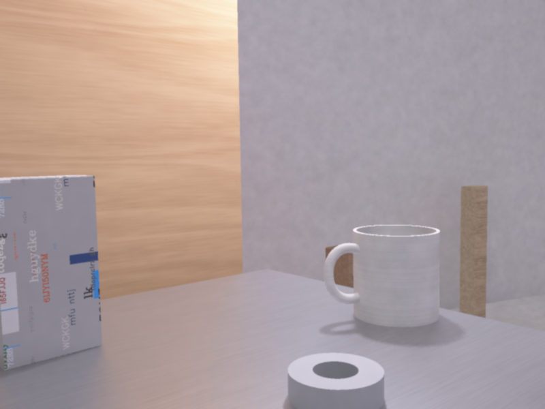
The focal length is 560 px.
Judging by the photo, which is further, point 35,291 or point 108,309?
point 108,309

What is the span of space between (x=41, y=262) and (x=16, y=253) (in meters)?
0.022

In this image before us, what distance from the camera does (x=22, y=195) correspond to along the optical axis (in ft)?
1.471

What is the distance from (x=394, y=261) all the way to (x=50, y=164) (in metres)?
0.436

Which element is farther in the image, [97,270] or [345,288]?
[345,288]

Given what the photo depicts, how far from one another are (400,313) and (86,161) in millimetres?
439

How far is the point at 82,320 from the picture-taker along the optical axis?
19.25 inches

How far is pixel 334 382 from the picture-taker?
1.202ft

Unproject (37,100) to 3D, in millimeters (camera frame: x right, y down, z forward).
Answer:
(-287, -127, 681)

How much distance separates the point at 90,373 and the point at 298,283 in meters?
0.343

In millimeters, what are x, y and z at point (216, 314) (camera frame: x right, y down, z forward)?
(-59, 117, 596)

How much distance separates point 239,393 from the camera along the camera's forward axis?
397 mm

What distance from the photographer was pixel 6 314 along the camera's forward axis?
0.445m

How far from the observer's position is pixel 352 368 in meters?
0.398

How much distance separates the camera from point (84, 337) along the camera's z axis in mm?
491

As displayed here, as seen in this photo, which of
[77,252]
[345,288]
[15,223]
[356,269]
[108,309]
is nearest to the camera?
[15,223]

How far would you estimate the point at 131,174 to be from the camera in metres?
0.766

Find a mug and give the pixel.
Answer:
(391, 275)
